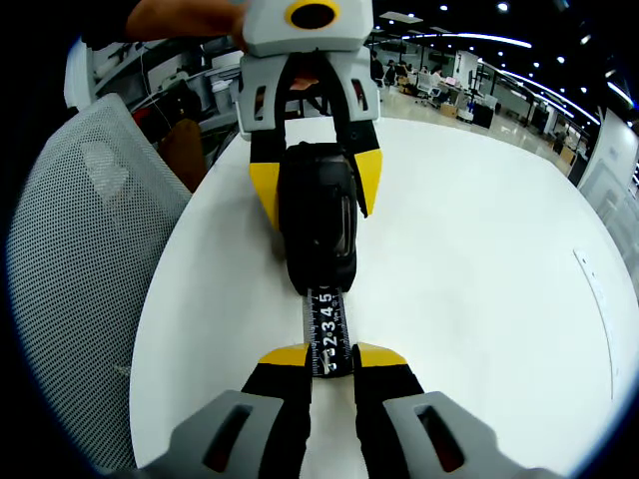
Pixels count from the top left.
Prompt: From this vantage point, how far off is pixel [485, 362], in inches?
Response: 4.2 in from the camera.

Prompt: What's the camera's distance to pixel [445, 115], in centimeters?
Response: 297.1 cm from the camera.

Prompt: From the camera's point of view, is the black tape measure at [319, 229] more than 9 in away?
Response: No

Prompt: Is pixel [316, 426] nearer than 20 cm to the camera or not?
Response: Yes

